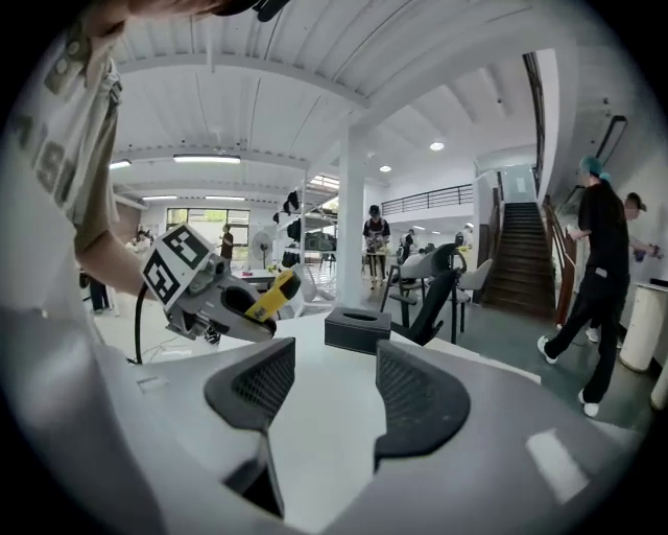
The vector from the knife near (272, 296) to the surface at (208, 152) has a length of 358 cm.
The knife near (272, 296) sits 19 cm from the camera.
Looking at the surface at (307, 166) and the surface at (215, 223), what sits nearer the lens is the surface at (307, 166).
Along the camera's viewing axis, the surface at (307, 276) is 168 cm out.
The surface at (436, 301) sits 63 cm from the camera.
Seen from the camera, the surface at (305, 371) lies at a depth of 35 cm.
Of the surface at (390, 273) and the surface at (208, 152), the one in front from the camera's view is the surface at (390, 273).
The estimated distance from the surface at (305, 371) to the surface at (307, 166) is 349 cm.
